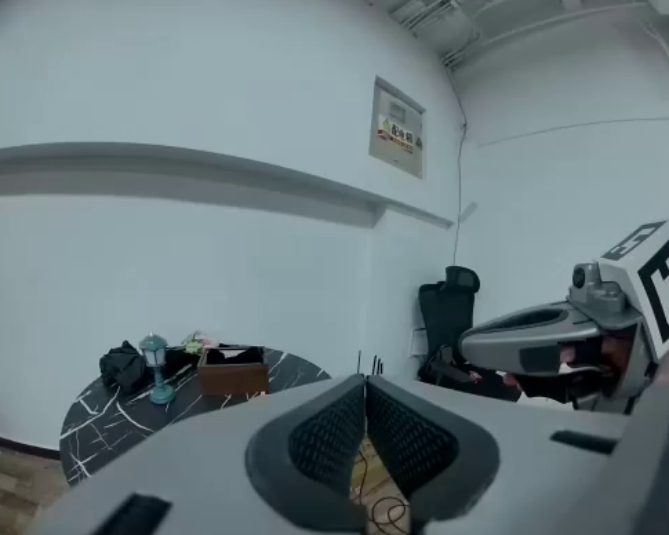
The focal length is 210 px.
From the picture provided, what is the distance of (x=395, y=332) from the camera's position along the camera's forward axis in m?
1.212

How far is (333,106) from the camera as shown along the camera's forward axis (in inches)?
33.60

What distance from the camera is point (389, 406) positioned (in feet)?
0.262

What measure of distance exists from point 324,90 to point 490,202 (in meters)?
1.235

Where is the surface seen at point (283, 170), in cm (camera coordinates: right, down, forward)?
(-21.4, -39.8, 81.2)

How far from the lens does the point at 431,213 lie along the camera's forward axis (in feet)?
3.989

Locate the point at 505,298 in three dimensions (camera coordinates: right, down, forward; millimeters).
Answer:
(1078, 192, 1055)

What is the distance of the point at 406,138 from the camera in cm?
114.3

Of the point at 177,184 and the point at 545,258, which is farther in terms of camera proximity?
the point at 545,258

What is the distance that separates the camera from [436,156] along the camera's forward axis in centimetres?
122.5

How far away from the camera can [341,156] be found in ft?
2.935

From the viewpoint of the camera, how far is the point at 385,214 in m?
1.119

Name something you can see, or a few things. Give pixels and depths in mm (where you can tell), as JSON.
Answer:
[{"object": "brown box", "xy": [232, 370], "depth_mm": 522}, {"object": "small upright teal lamp", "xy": [157, 370]}]

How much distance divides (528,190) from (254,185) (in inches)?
62.59

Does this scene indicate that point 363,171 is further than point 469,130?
No

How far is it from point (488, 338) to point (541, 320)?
0.235 feet

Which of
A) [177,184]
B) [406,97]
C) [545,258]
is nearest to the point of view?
[177,184]

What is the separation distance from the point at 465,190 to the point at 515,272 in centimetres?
69.5
